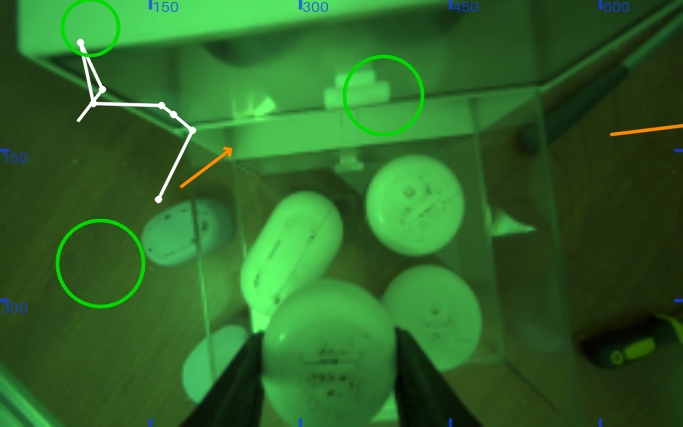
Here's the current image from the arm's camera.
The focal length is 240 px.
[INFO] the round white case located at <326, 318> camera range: 3.1 inches
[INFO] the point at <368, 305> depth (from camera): 3.3 inches
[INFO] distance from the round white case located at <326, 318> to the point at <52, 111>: 11.3 inches
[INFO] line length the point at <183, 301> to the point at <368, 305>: 7.0 inches
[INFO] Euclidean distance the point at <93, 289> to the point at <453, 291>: 10.7 inches
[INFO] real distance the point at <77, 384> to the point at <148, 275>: 4.1 inches
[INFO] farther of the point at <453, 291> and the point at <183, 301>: The point at <183, 301>
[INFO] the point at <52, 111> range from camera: 7.9 inches
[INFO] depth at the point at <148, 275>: 7.8 inches
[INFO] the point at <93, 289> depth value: 7.8 inches
